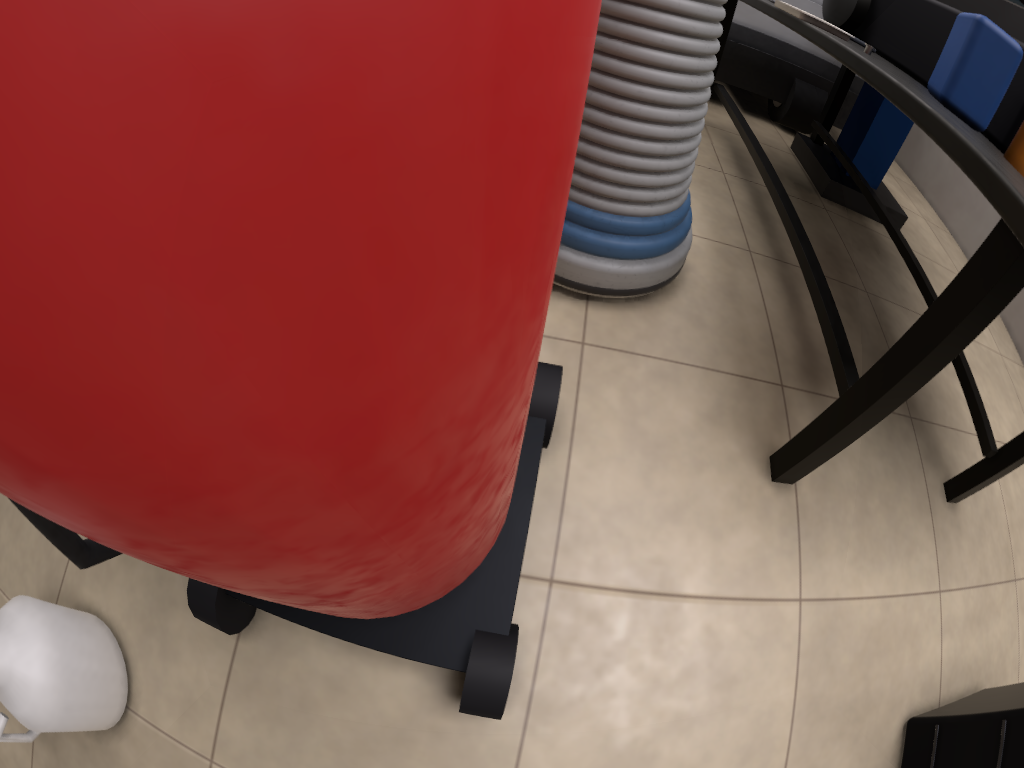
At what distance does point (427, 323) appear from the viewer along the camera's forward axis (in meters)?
0.137

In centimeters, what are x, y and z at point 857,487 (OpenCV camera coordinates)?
(95.6, 28.6, 95.3)

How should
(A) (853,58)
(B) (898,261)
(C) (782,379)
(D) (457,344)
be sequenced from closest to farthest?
1. (D) (457,344)
2. (A) (853,58)
3. (C) (782,379)
4. (B) (898,261)

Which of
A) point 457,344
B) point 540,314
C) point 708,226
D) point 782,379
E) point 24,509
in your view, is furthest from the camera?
point 708,226

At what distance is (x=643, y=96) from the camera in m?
0.789

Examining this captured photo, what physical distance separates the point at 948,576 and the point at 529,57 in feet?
5.357

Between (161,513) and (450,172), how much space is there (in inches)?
5.82

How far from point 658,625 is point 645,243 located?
905 mm

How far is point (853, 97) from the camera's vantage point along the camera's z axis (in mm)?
1896

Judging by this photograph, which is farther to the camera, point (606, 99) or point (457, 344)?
point (606, 99)

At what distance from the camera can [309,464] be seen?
142 millimetres

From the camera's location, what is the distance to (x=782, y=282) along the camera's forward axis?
1.364 metres

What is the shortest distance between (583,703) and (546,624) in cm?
18.0

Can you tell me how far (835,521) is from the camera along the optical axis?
90.1 centimetres

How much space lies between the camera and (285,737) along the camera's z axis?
0.596 meters

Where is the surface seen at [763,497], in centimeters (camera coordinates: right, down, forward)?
(60.7, 27.4, 93.5)

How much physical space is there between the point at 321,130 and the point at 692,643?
0.985m

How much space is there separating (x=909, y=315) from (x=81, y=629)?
2894mm

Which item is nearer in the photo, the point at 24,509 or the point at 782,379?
the point at 24,509

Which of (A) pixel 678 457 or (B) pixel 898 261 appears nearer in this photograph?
(A) pixel 678 457

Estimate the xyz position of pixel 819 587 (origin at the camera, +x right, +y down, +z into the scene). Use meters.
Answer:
(0.734, 0.486, 0.810)

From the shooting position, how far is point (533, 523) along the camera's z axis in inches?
34.87

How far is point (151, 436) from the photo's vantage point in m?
0.090
